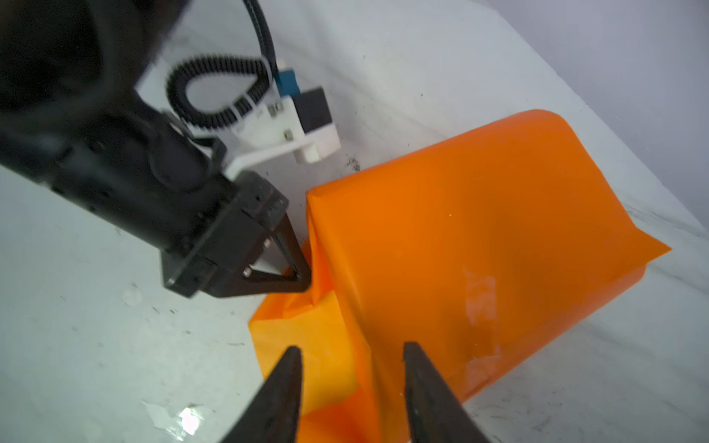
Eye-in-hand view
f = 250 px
depth of the paper @ [441, 230]
In mm, please. Reply in plain English. Answer: 158 millimetres or so.
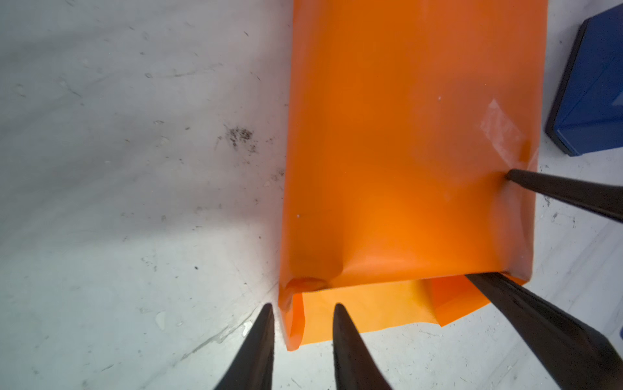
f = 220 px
depth of the paper @ [404, 152]
In mm, please. Reply in plain English. Answer: 100 millimetres or so.
